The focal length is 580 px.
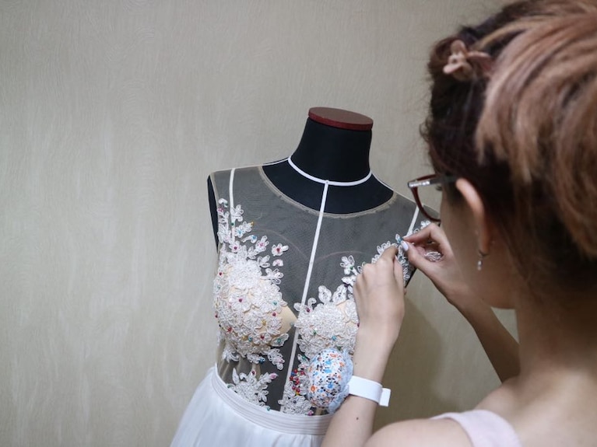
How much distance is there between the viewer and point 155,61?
1607 mm

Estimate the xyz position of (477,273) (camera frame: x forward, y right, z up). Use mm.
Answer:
(684, 212, -59)

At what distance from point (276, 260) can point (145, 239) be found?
72cm

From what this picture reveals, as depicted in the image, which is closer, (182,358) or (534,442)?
(534,442)

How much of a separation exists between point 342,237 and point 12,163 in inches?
40.6

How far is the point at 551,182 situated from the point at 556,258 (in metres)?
0.09

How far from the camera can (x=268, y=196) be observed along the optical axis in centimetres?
118

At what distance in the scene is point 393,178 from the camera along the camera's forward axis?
1770 mm

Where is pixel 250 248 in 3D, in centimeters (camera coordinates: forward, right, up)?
(115, -10, -5)

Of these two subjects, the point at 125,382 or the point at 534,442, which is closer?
the point at 534,442

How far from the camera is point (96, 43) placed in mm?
1573

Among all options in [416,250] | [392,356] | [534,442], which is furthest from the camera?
[392,356]

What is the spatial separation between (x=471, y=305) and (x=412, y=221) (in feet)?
0.77

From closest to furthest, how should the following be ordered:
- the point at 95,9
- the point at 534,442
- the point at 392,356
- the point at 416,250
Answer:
the point at 534,442, the point at 416,250, the point at 95,9, the point at 392,356

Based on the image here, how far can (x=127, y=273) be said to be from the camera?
1738mm

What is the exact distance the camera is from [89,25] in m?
1.56

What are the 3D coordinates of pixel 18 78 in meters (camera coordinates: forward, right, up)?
(1.57, -0.77, 0.40)

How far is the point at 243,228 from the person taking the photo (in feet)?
3.80

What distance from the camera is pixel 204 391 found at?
1.27 metres

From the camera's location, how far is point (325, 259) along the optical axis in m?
1.15

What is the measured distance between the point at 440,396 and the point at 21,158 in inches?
60.5

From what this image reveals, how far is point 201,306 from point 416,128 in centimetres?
87

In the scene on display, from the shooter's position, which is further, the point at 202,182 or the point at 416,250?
the point at 202,182
